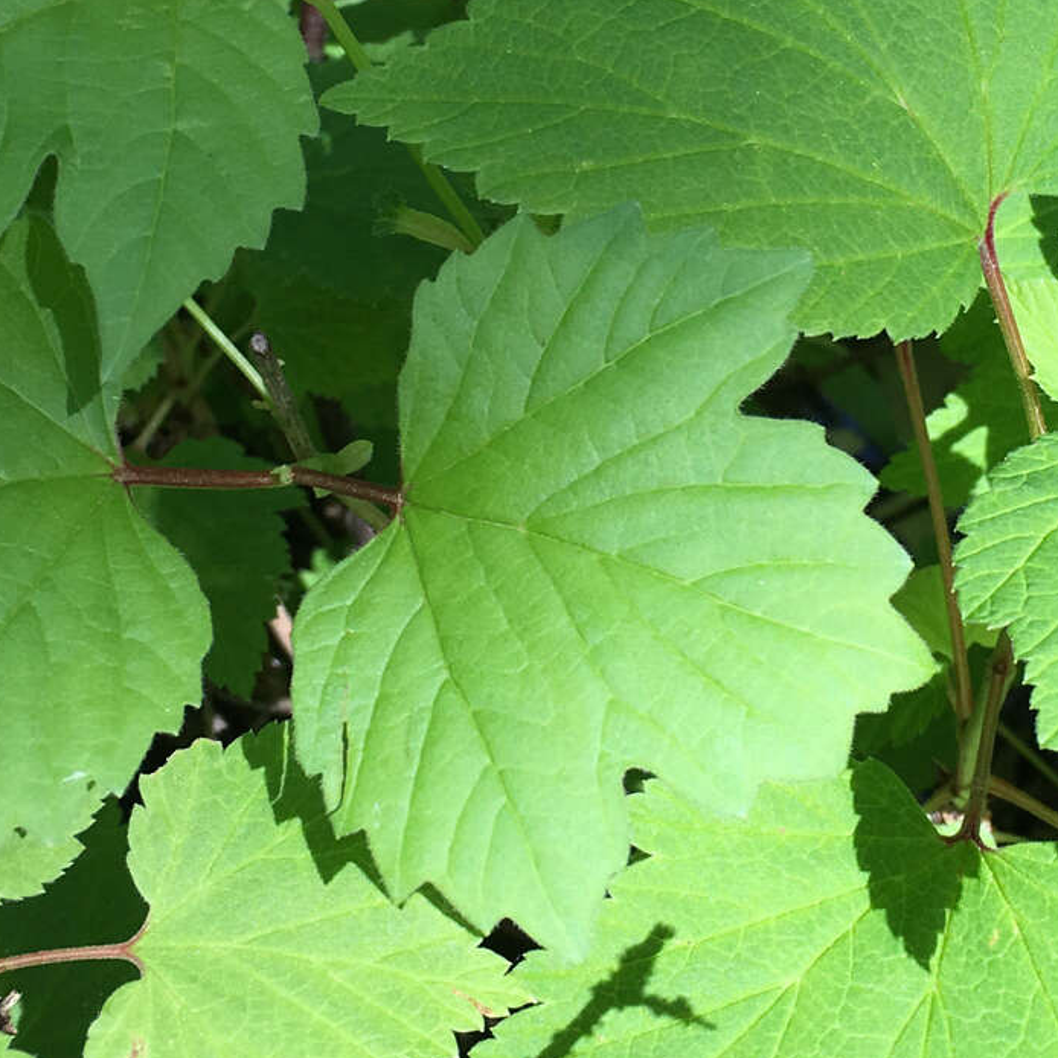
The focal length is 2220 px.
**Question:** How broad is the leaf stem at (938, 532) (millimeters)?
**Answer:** 2 millimetres.

